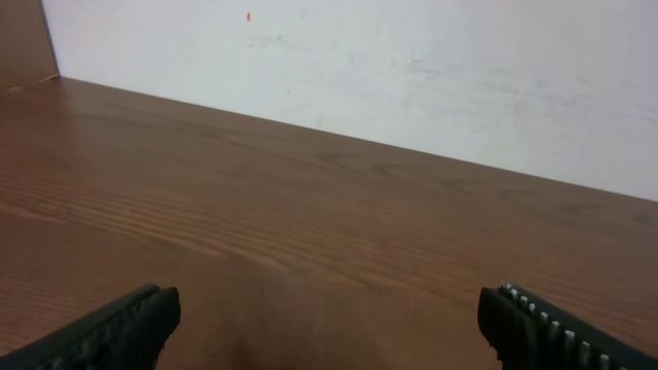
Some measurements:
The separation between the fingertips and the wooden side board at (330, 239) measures 292 millimeters.
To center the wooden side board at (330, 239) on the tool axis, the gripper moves 1 millimeter left and 153 millimeters down.
